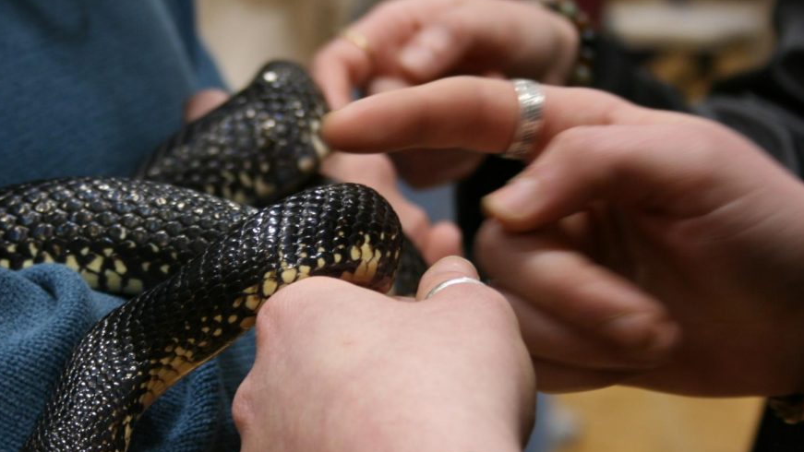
Q1. Which sits further from the lens, the beaded bracelet at <583, 41> or the ring on finger at <526, 119>?
A1. The beaded bracelet, it's more distant.

Q2. Which sits further from the lens, the point at <754, 383> or the point at <450, 339>?
A2. The point at <754, 383>, it's more distant.

Q3. Work out how far the point at <532, 29> is from the camera's viewpoint. Give it in mm. No need to be exact.
A3. Looks like 441 millimetres.

